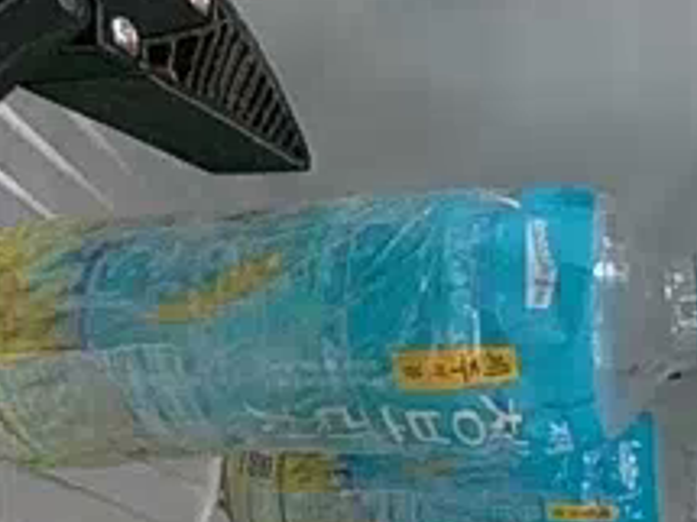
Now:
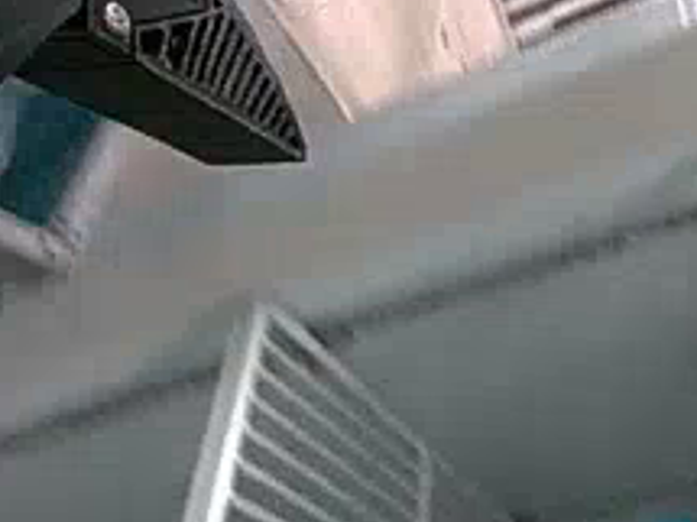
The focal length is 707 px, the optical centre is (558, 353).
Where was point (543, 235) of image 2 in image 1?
out of view
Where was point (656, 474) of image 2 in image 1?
hidden
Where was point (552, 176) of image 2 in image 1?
out of view
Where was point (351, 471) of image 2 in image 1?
hidden
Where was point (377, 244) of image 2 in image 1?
out of view
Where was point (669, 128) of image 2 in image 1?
out of view
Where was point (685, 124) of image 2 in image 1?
out of view
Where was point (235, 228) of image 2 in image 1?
out of view
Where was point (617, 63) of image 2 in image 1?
out of view
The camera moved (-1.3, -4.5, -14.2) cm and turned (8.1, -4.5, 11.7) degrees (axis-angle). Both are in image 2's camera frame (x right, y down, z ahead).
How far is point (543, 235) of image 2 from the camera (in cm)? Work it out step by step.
Match in image 1: out of view, so can't triangulate
Depth by eye ≈ 34.8 cm
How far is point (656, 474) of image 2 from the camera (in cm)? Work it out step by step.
Match in image 1: hidden, so can't triangulate
Depth by eye ≈ 55.0 cm
